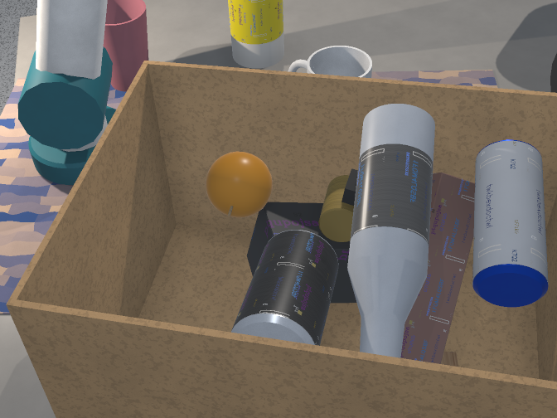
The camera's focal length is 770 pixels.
3D distance between the cup at column 126, row 40 and the can at column 510, row 225: 610 mm.
3D distance between the surface at column 270, row 389 and the bottle at column 391, row 222: 154 mm.
3D distance between the surface at column 497, row 167 and the surface at column 81, row 403: 378 mm.
3D distance between the surface at column 35, row 312 and the surface at column 400, row 212: 274 mm.
3D distance between the surface at column 21, row 146 and the surface at column 201, row 127: 343 mm.
closer one (the cup at column 126, row 40, the surface at column 81, row 403): The surface at column 81, row 403.
depth of the can at column 510, row 225: 582 mm.
